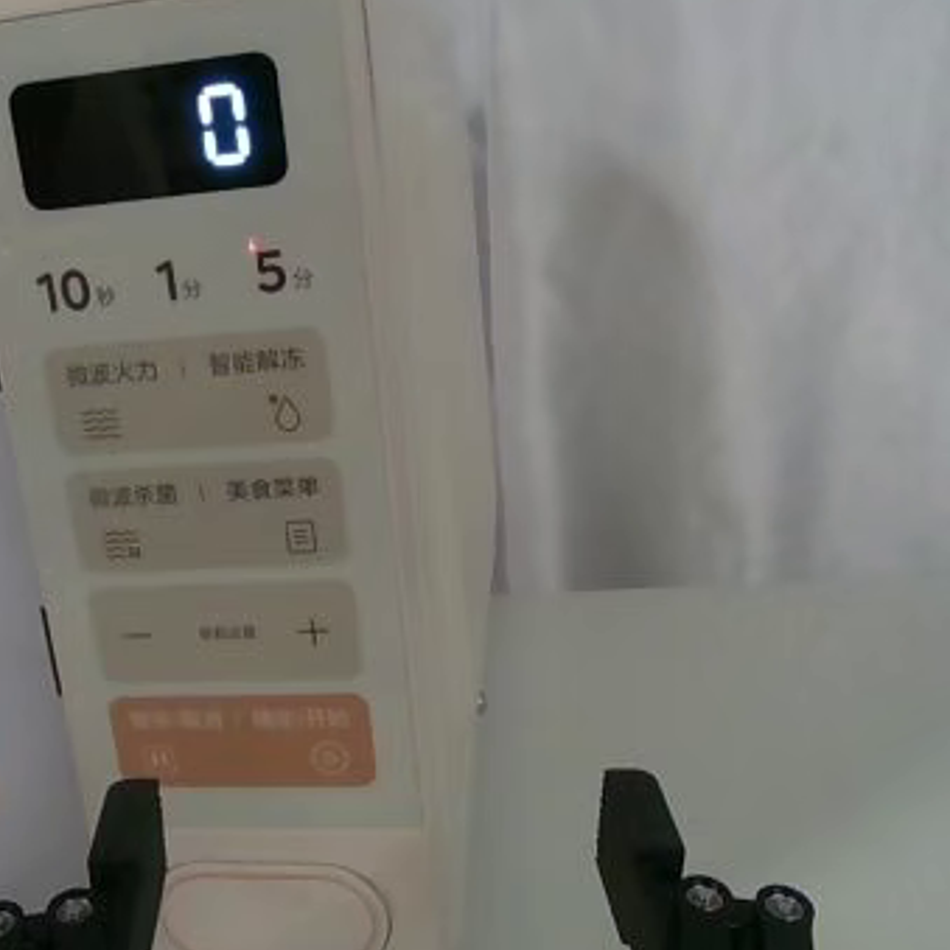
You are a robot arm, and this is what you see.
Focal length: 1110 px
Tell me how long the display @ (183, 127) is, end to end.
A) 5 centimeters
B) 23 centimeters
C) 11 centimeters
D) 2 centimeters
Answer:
A
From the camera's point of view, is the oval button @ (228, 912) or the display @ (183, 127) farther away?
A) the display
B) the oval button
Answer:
B
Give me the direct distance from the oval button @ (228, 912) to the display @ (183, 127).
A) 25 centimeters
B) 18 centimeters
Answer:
B
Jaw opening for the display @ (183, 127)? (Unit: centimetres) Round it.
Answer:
2 centimeters
